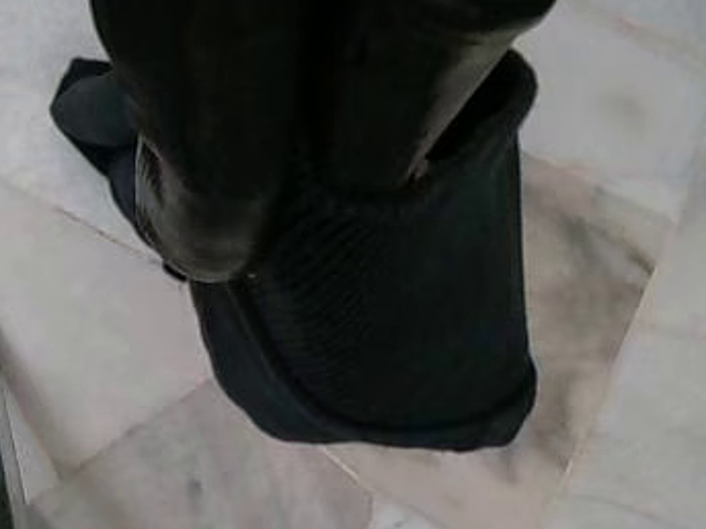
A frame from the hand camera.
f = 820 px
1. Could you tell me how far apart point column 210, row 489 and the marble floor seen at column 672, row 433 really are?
42.4 centimetres
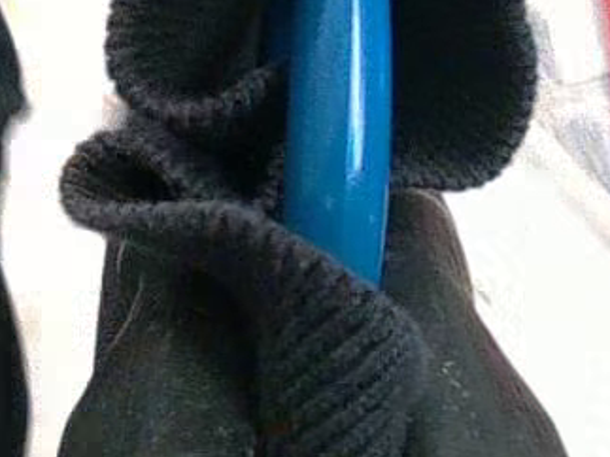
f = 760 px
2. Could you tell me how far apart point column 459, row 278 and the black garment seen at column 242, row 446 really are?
2.6 centimetres
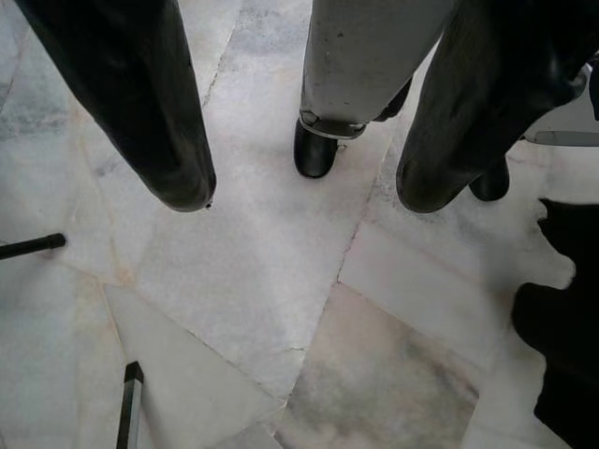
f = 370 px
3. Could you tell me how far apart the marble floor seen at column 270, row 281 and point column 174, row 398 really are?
24.4 centimetres
